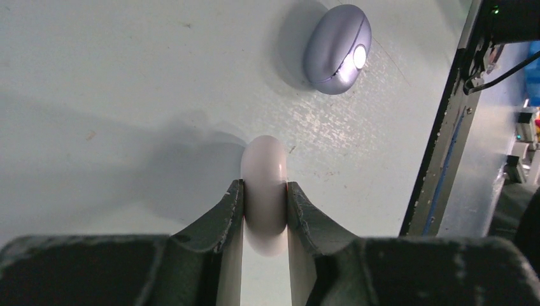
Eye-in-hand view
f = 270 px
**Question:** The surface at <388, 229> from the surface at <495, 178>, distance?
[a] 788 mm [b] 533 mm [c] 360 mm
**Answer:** [b] 533 mm

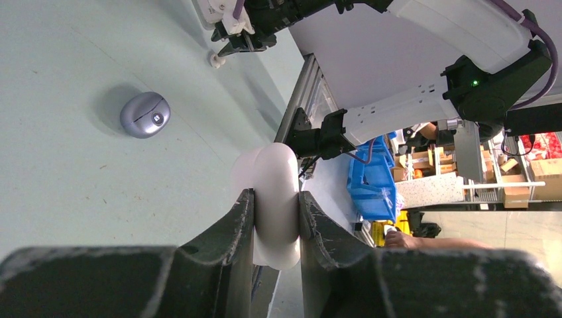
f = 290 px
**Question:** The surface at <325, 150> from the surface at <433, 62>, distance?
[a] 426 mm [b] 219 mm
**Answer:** [a] 426 mm

